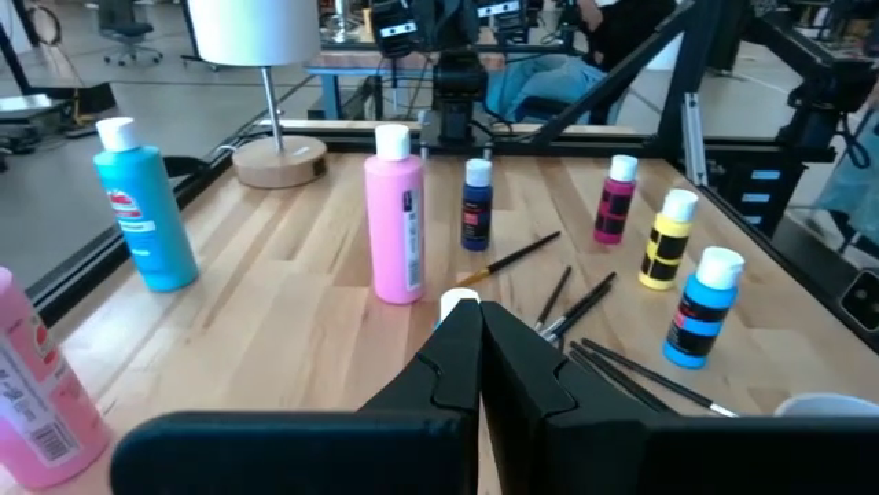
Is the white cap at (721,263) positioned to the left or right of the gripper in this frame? Right.
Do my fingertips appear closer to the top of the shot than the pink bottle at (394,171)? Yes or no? No.
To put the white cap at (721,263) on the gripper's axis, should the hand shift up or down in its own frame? Down.
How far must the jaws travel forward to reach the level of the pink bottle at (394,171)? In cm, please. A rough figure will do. 26 centimeters.
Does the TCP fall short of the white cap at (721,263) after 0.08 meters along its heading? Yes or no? Yes.
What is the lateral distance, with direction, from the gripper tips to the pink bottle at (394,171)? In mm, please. Left: 49 millimeters.
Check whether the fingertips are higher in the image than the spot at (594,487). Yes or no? Yes.
